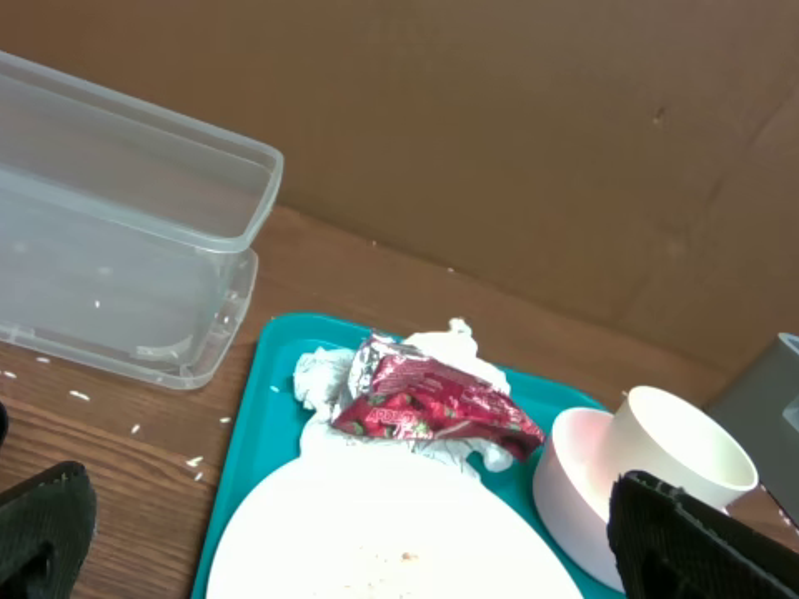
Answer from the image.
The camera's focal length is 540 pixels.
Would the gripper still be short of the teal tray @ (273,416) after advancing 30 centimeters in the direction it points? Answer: nope
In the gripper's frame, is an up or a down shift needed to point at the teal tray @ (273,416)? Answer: down
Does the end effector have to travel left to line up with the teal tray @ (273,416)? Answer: yep
